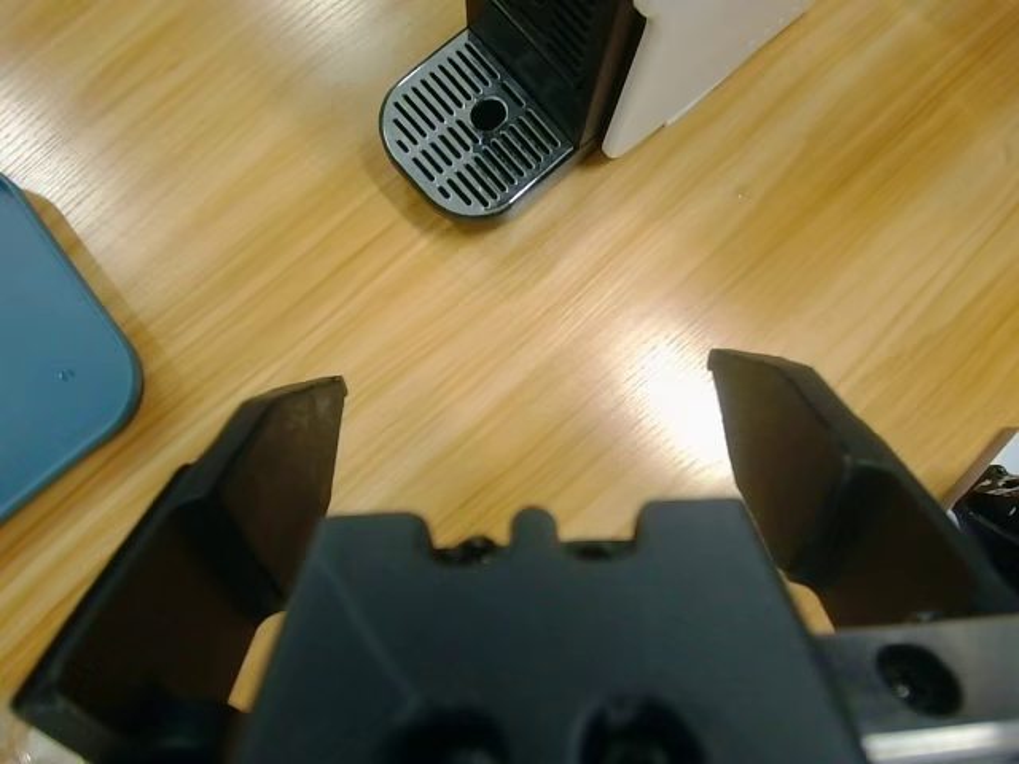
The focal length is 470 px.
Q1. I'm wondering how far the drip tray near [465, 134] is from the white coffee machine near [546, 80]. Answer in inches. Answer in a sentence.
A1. The vector from the white coffee machine near [546, 80] to the drip tray near [465, 134] has a length of 1.8in.

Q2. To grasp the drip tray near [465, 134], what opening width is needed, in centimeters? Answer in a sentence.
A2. The real-world width of the drip tray near [465, 134] is close to 8.4cm.

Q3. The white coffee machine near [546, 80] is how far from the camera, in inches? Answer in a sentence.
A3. The camera is separated from the white coffee machine near [546, 80] by 8.8in.

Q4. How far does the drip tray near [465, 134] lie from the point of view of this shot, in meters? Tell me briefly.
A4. The drip tray near [465, 134] is at a depth of 0.240m.

